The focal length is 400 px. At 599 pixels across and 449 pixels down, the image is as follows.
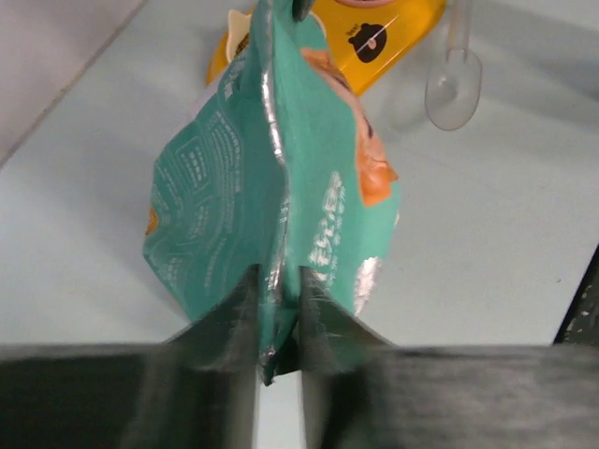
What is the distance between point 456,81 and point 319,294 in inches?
19.31

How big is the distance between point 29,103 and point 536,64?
2.292 ft

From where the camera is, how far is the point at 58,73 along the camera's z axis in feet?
1.938

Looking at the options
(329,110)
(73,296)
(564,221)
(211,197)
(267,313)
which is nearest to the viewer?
(267,313)

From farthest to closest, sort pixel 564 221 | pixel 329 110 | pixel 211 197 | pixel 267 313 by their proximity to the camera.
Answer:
pixel 564 221 > pixel 211 197 > pixel 329 110 > pixel 267 313

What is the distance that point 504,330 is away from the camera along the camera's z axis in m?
0.409

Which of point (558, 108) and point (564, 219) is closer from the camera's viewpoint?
point (564, 219)

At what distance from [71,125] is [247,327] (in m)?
0.600

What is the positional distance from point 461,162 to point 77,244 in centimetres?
48.4

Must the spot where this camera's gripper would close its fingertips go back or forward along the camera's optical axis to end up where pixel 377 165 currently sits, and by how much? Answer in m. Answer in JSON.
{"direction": "forward", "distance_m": 0.088}

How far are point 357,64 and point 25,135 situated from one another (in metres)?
0.495

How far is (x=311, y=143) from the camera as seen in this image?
0.552ft

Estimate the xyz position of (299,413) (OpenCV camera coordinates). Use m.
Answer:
(-0.001, 0.191, 0.403)

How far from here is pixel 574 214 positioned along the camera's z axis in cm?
44.0

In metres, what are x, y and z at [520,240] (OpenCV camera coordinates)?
(0.237, 0.018, 0.437)

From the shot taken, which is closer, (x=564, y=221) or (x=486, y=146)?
(x=564, y=221)

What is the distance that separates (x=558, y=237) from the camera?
17.08 inches

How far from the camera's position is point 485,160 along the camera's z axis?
1.556 ft

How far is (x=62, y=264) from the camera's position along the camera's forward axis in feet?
1.619

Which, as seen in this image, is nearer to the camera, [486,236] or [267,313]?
[267,313]

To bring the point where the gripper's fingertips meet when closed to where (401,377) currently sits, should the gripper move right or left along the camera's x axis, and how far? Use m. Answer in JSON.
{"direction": "right", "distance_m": 0.016}

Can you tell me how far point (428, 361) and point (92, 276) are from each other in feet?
1.720

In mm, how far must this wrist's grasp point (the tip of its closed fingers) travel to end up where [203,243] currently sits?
79

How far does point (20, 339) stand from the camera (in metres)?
0.466

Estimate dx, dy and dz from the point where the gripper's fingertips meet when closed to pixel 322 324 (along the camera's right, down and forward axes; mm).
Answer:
(13, 4, -58)

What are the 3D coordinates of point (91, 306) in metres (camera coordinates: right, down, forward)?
(-0.249, 0.098, 0.470)

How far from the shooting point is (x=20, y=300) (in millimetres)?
484
